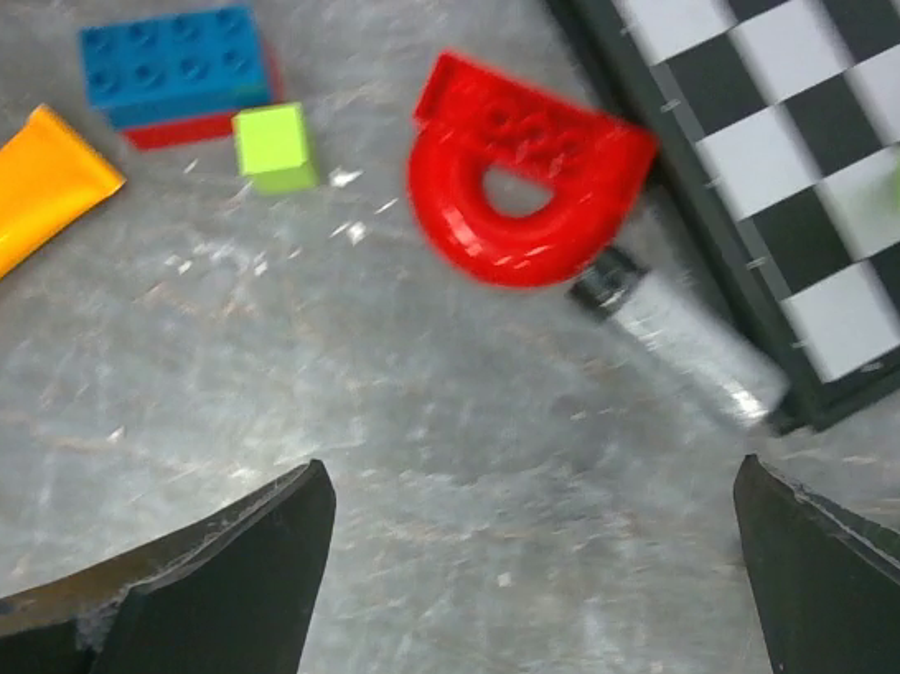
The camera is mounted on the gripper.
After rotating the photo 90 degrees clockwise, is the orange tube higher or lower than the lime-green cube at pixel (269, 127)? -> higher
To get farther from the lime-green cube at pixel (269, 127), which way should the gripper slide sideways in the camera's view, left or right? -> right
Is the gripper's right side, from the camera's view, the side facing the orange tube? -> no
